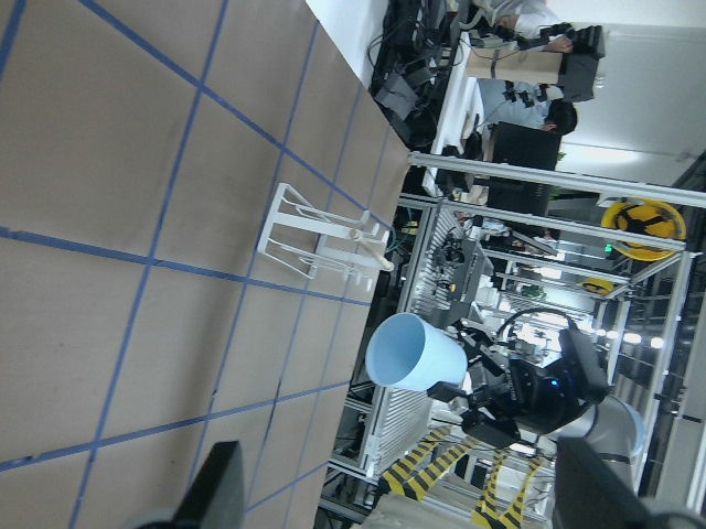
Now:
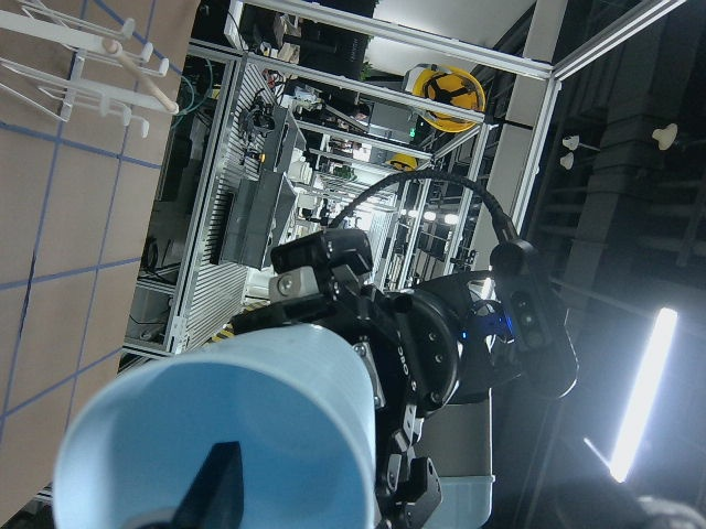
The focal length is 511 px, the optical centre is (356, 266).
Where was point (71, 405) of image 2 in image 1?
[289, 509]
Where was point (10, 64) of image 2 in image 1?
[285, 246]
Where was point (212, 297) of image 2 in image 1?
[402, 418]
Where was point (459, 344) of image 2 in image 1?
moved
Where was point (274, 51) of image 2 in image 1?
[464, 194]
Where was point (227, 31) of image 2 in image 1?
[425, 183]
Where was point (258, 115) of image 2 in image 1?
[450, 251]
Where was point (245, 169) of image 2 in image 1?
[436, 298]
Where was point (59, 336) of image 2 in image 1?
[288, 447]
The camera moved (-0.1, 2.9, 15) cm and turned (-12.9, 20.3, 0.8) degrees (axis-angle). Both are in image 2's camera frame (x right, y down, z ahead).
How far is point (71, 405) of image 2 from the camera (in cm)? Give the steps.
In image 1: (289, 509)
Lens distortion: small
With the camera's turn undone = (289, 509) rotated by (12.9, -20.3, -0.8) degrees = (104, 400)
Parallax in x = 104 - 71 = 33 px
Pixels from centre = 104 - 356 = -252 px
Depth = (focal length · move right - pixels from centre · move ahead) / parallax = (511 · (-0.1) - (-252) · 15) / 33 = (-51.1 - (-3780)) / 33 = 3728.9 / 33 = 113.0 cm
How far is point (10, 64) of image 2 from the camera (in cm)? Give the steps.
In image 1: (285, 246)
Lens distortion: small
With the camera's turn undone = (285, 246) rotated by (12.9, -20.3, -0.8) degrees = (73, 119)
Parallax in x = 73 - 10 = 63 px
Pixels from centre = 73 - 356 = -283 px
Depth = (focal length · move right - pixels from centre · move ahead) / parallax = (511 · (-0.1) - (-283) · 15) / 63 = (-51.1 - (-4245)) / 63 = 4193.9 / 63 = 66.6 cm
